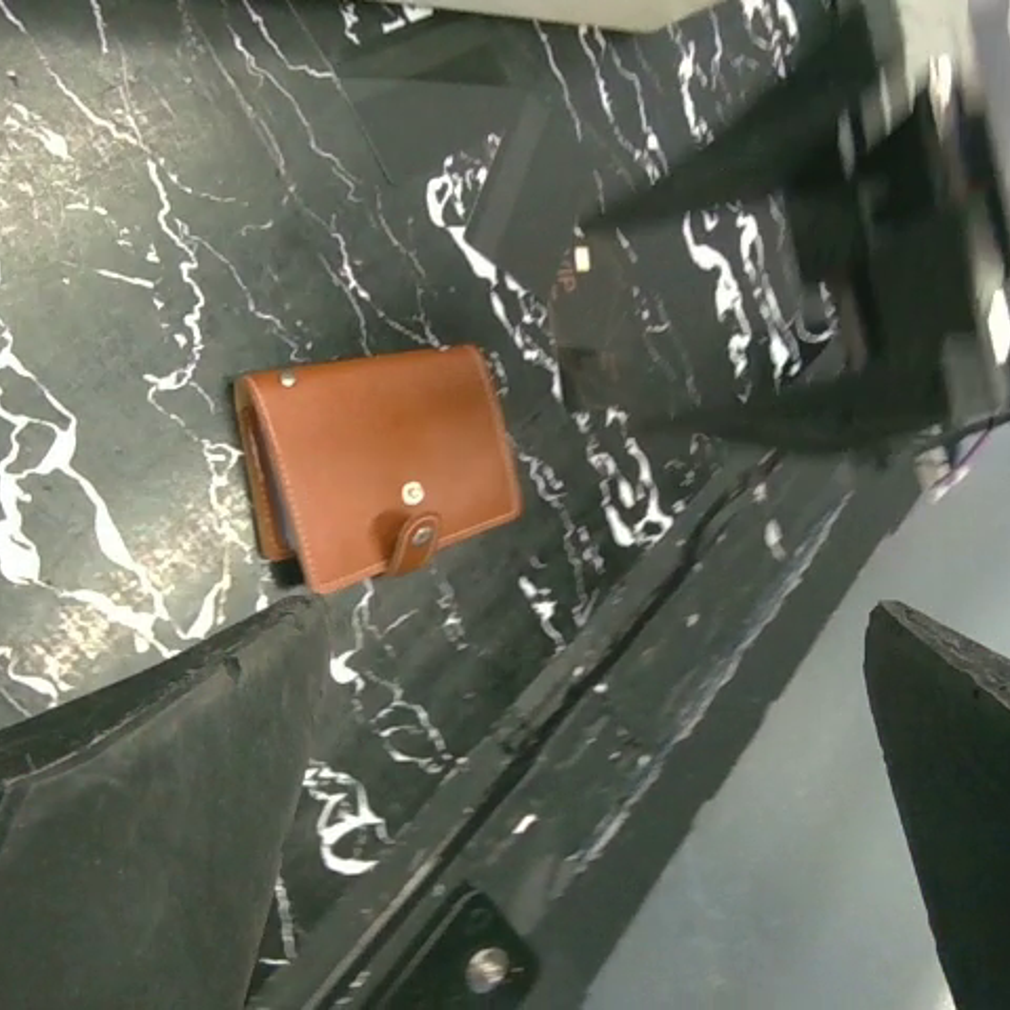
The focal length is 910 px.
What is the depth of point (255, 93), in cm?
33.5
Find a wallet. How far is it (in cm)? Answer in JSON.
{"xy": [371, 432], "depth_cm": 35.4}
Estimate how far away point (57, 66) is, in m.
0.289
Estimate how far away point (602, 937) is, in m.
0.472
